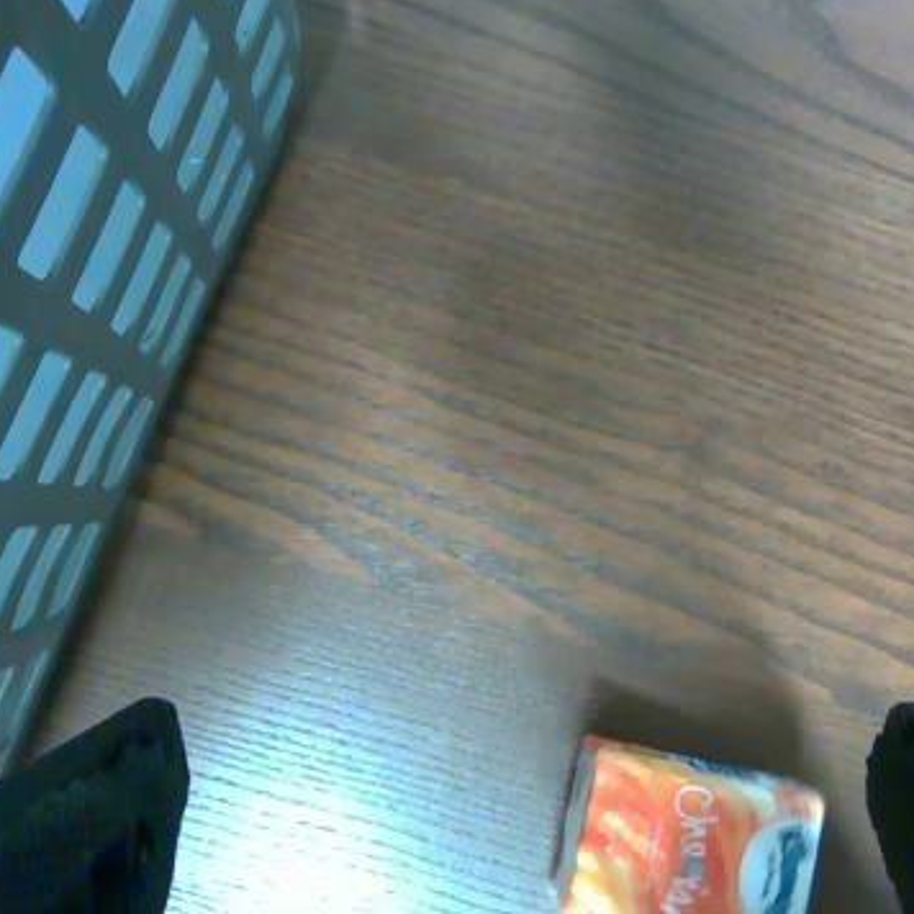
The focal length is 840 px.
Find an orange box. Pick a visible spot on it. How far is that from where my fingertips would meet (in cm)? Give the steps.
Where the fingertips would meet: pixel (514, 748), depth ~ 9.5 cm
Orange box: pixel (689, 833), depth ~ 24.6 cm
Forward = object depth - fingertip depth = 24.6 - 9.5 = 15.1 cm
Right of the fingertips ~ 5.0 cm
Down from the fingertips ~ 7.9 cm
Distance = sqrt(forward**2 + right**2 + down**2) = sqrt(15.1**2 + 5.0**2 + 7.9**2) = 17.8 cm
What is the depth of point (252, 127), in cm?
24.1
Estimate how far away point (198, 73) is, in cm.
19.0
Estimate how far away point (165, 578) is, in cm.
27.2
